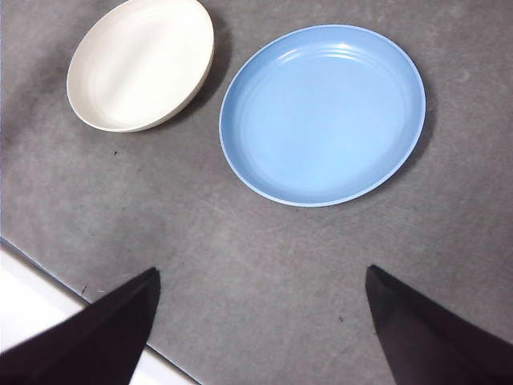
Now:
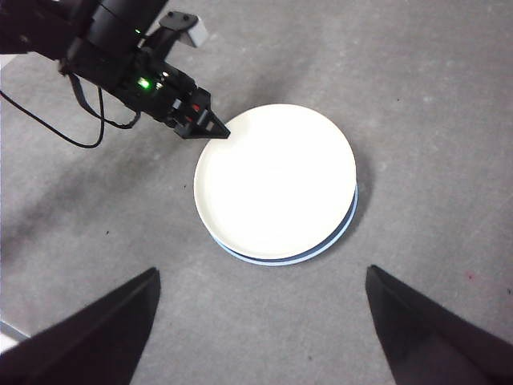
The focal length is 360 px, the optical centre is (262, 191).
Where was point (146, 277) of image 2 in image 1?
on the gripper
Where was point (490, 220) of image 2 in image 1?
out of view
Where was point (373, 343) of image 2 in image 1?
hidden
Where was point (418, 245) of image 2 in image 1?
[503, 188]
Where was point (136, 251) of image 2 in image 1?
[146, 177]
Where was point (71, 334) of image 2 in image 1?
on the gripper
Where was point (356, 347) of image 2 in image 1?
hidden
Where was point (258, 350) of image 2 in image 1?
[279, 302]
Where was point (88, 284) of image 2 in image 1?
[96, 211]
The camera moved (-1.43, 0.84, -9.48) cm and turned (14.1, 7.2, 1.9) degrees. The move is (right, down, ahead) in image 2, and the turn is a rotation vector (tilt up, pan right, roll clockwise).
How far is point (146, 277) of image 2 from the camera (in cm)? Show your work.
Same point in image 1: it moves with the camera, so can't triangulate
Depth by eye ≈ 11.2 cm
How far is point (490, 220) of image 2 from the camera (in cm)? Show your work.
Same point in image 1: out of view, so can't triangulate
Depth by eye ≈ 41.8 cm
